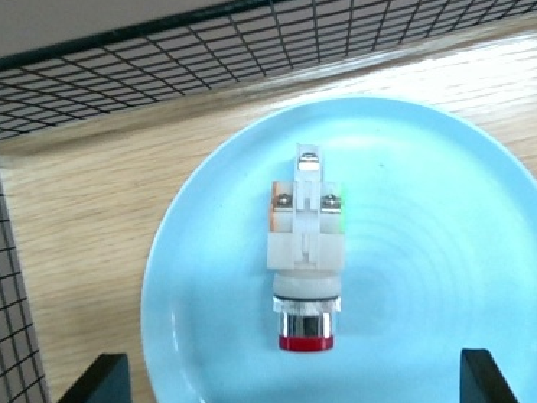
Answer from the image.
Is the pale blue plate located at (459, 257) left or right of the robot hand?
That's right.

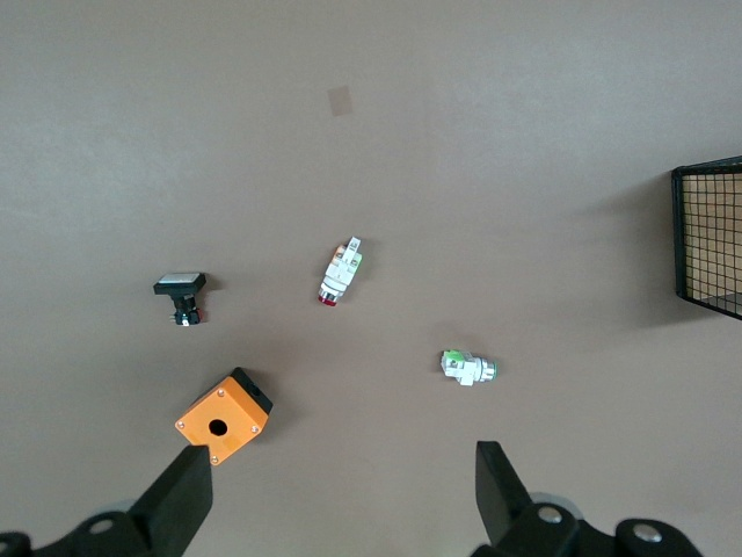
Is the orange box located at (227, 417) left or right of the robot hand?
That's left.

